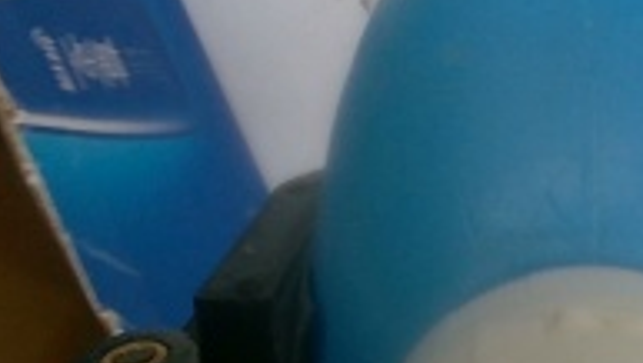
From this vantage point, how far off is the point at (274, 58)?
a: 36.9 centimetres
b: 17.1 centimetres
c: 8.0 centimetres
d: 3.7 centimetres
a
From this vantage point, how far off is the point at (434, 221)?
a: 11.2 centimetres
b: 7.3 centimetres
b
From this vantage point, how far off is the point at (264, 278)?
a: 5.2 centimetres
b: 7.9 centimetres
b
